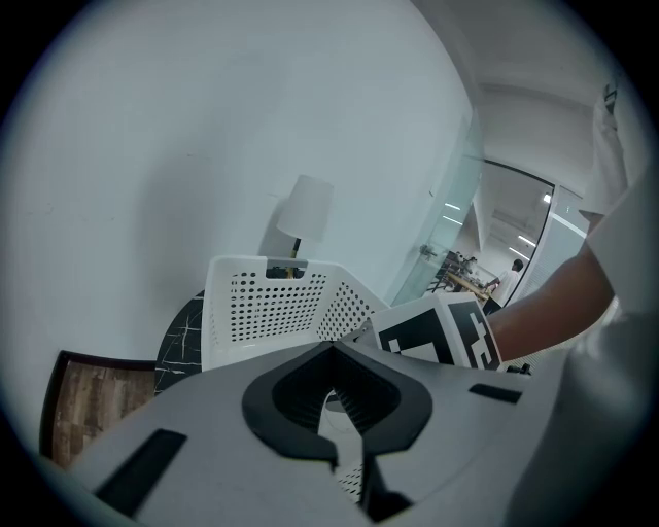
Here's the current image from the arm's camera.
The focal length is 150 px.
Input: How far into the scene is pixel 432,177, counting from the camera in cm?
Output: 89.3 cm
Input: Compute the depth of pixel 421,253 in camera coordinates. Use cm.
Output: 109.6 cm
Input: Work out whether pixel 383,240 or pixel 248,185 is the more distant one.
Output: pixel 383,240
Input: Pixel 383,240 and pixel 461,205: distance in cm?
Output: 119.5 cm
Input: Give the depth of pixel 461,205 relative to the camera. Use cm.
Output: 127.3 cm
